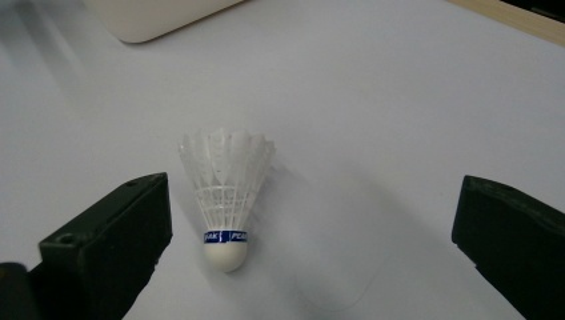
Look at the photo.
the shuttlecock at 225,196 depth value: 169 mm
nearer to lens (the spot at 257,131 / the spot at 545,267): the spot at 545,267
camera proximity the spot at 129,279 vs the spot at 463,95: the spot at 129,279
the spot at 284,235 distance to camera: 189 mm
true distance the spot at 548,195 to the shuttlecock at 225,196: 214 mm
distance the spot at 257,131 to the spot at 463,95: 185 mm
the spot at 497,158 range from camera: 214 mm
